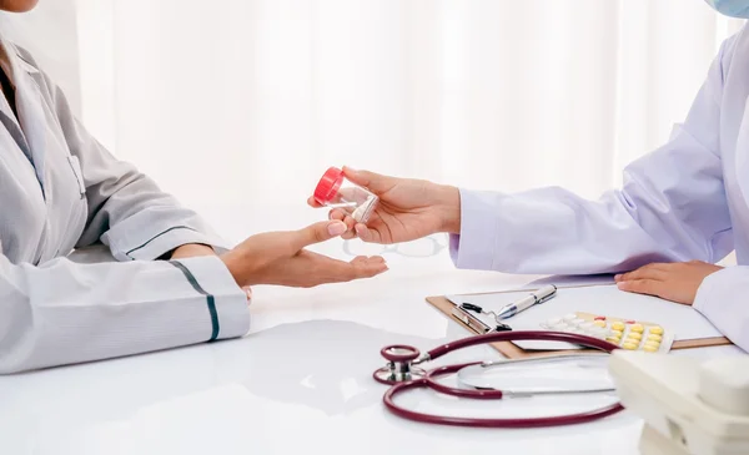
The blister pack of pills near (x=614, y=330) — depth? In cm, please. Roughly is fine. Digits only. 98
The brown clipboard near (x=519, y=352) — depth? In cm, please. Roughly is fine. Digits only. 95
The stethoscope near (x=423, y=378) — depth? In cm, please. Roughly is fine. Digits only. 86
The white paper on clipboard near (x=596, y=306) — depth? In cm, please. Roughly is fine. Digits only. 111
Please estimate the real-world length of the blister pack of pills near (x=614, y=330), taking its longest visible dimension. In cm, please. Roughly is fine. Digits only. 12
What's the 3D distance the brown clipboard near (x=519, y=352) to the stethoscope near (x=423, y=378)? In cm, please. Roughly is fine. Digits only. 12
